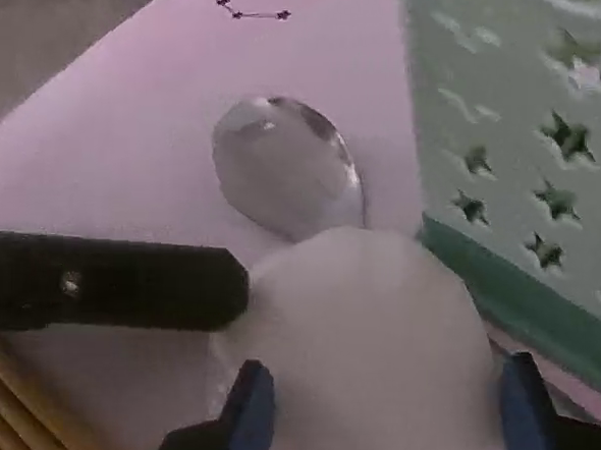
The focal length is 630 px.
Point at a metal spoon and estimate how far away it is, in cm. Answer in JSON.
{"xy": [284, 164], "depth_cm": 19.1}
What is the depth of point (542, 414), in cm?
10.1
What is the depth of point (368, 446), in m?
0.132
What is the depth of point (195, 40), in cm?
23.7
